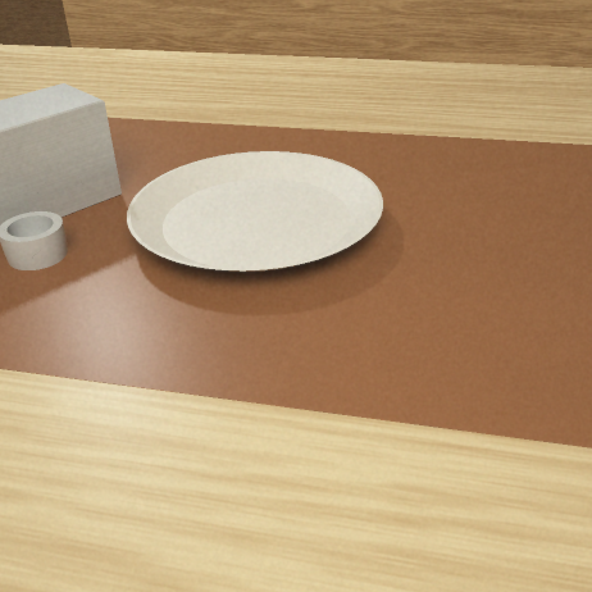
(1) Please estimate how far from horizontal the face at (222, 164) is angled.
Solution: 33 deg
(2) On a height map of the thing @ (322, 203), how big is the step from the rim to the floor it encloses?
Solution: 10 mm
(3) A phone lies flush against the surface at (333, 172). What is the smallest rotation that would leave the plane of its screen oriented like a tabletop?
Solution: 33 deg
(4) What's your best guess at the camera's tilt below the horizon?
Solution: 34 deg
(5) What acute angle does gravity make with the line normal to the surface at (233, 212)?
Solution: 0 deg
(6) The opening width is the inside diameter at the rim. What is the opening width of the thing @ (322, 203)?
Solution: 134 mm
